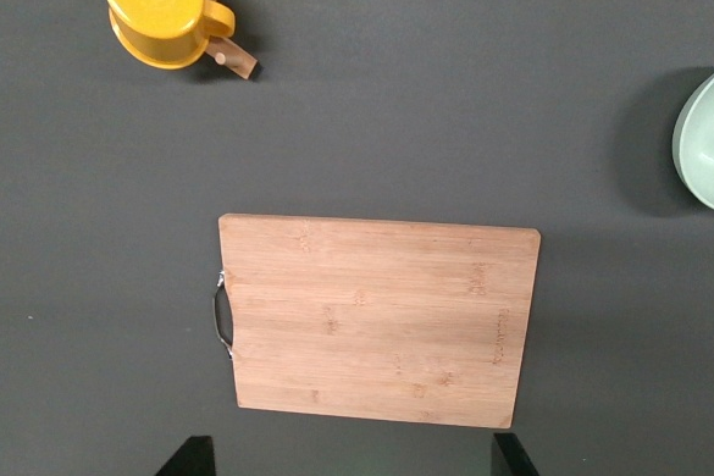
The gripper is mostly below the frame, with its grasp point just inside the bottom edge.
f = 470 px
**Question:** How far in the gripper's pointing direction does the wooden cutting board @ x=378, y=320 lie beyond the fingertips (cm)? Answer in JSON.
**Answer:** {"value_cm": 35.6}

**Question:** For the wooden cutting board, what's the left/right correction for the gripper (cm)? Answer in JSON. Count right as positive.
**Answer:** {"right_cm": 0.4}

